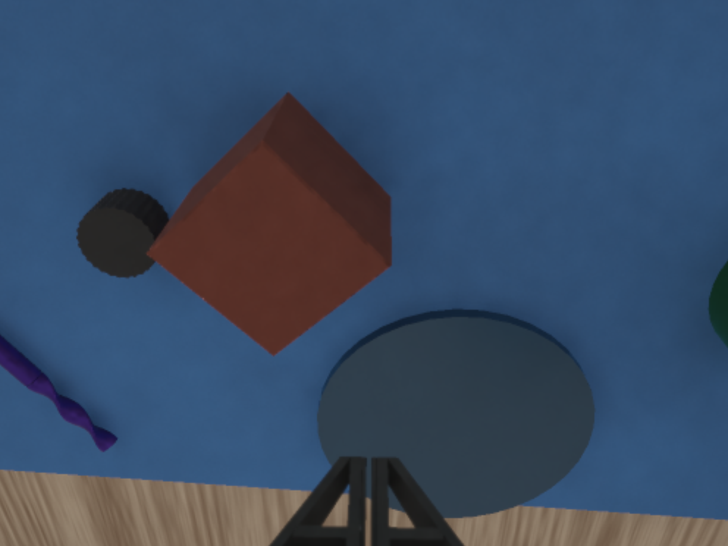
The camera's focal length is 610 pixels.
Is the spot at pixel (395, 421) further away from the camera than the cap seen at (122, 232)?
Answer: Yep
Compare the depth of the cube seen at (279, 229) and the coaster seen at (460, 408); which is closer to the camera?
Answer: cube
Range to the spot at pixel (581, 260) (centimeters)? Round it. Just the number.
Answer: 17
Is distance camera to the spot at pixel (188, 322) smaller than 40 cm?
Answer: Yep
As seen in the photo, which lies farther from the camera: the spot at pixel (16, 22) or the spot at pixel (18, 389)?
Answer: spot at pixel (18, 389)
Can you tell if the spot at pixel (71, 88) is closer to the camera than the spot at pixel (463, 344)?
Answer: Yep
Kindly provide the distance between the spot at pixel (395, 421) and the cube seen at (279, 229). Use centimeters. Round it. Just the number.
Answer: 10
Work out how far the cap seen at (122, 232) is from the coaster seen at (460, 408). Use centimeters. Round it. Just the number.
Answer: 11
